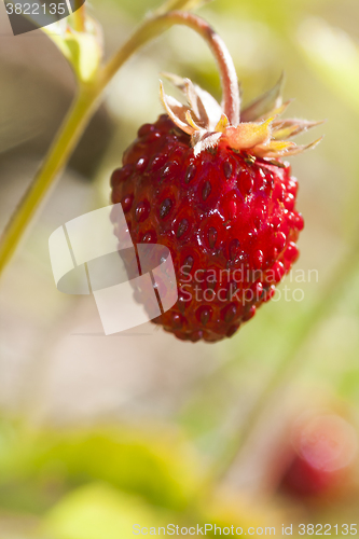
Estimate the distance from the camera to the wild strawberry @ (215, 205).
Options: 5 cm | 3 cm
5 cm

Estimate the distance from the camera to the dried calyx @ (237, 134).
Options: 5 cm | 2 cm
5 cm

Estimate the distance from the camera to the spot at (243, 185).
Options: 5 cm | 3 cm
5 cm

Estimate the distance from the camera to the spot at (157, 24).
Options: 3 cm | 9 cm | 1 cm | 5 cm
5 cm

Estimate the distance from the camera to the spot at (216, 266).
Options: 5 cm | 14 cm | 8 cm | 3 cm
5 cm

